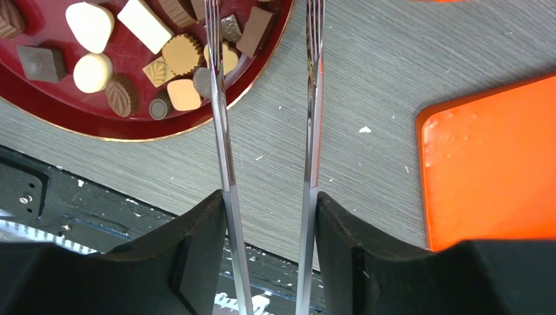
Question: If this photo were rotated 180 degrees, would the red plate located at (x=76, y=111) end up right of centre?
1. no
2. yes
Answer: 2

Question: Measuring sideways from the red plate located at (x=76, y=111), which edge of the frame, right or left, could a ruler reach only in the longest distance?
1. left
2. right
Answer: 2

